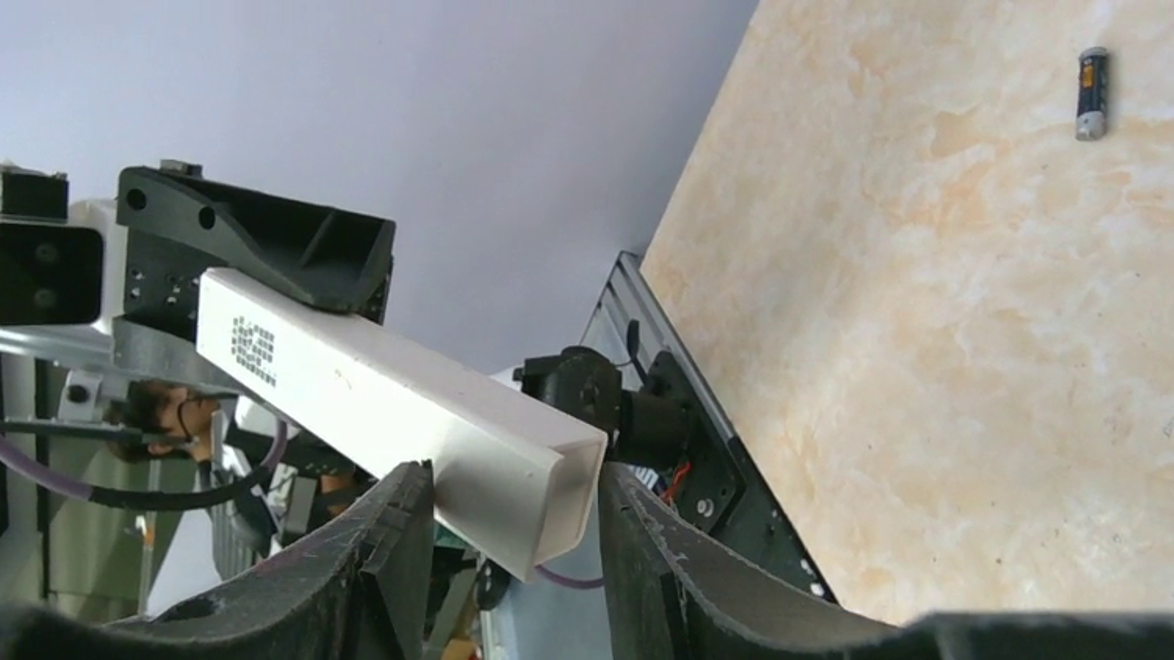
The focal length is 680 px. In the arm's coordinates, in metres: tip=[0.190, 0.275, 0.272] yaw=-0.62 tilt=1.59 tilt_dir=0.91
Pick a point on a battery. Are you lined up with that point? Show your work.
Battery: at (1090, 118)
Where the gripper would land if it went straight down: (512, 473)
Error right in the picture ~ 0.081 m
Error up in the picture ~ 0.204 m
Picture right, in the arm's axes = (cos(yaw), sin(yaw)) = (cos(-0.62), sin(-0.62)) = (0.814, -0.581)
Picture up, in the arm's axes = (-sin(yaw), cos(yaw)) = (0.581, 0.814)
Move = error right * picture right + error up * picture up = 0.081 * (0.814, -0.581) + 0.204 * (0.581, 0.814) = (0.184, 0.119) m
Target = tip + move = (0.190, 0.275) + (0.184, 0.119) = (0.374, 0.394) m
Distance to move = sqrt(0.184**2 + 0.119**2) = 0.219 m
Lined up (within 0.02 m)? 0.219 >= 0.02, so no
